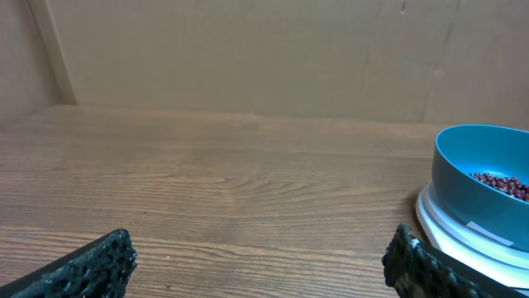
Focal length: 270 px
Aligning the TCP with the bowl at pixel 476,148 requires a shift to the right.
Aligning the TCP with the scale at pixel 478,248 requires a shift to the right.
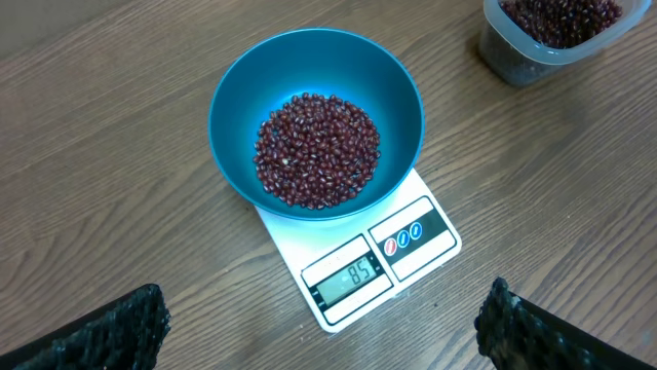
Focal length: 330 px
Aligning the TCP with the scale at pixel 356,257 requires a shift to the right.
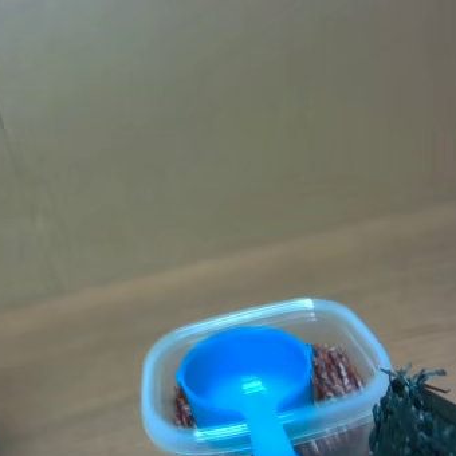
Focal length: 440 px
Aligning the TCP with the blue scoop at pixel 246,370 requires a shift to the right.
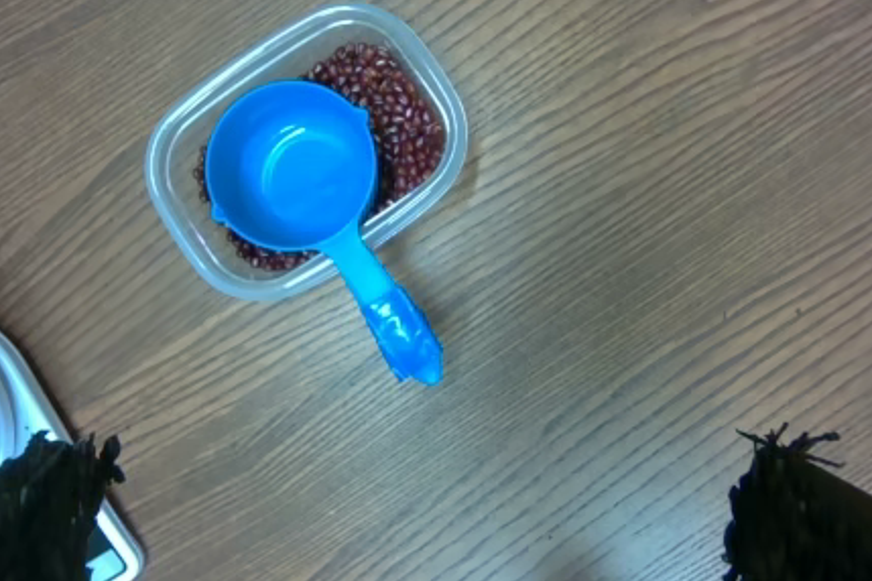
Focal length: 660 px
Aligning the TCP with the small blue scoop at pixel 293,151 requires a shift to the left.
